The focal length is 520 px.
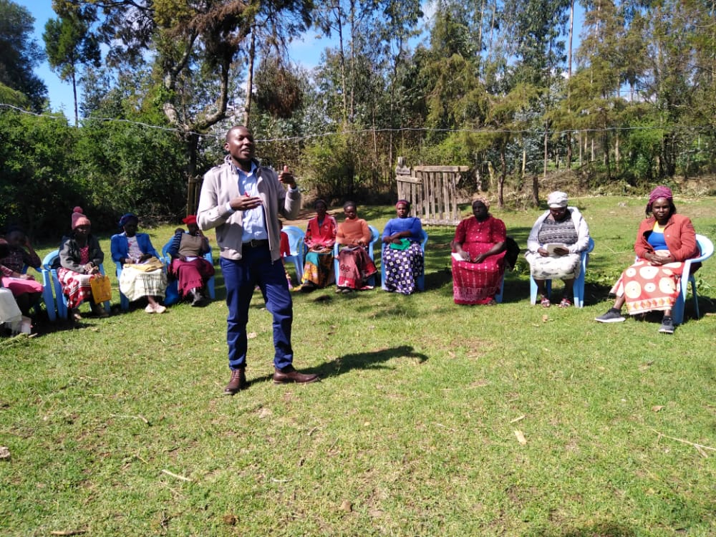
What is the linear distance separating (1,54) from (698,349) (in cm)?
5034

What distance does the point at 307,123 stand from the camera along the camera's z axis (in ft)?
84.5

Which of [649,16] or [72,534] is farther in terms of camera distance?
[649,16]

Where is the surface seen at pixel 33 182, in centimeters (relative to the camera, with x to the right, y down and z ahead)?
(-863, -229, 1371)

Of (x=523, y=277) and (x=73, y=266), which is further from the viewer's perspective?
(x=523, y=277)

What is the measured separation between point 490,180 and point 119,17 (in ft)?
52.9

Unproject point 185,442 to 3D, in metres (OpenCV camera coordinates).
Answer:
(-1.14, 1.15, 3.41)

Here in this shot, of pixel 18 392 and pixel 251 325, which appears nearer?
pixel 18 392

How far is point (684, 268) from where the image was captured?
5289 millimetres

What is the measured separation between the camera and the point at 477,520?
257 cm

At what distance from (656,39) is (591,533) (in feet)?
75.5

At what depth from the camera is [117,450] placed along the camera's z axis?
3350 mm

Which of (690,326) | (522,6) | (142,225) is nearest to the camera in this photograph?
(690,326)

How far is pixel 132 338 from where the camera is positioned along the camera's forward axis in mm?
5699

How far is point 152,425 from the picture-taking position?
365 centimetres

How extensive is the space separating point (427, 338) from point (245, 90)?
51.0 feet

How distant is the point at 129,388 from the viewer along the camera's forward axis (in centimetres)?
431

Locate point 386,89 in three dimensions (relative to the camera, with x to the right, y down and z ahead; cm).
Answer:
(141, -869, 2511)

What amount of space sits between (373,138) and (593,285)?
16.0 m

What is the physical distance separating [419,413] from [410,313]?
8.75 feet

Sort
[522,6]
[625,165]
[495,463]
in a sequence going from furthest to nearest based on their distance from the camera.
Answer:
[522,6] → [625,165] → [495,463]

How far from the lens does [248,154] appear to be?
3.86 m

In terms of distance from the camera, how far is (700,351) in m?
4.53
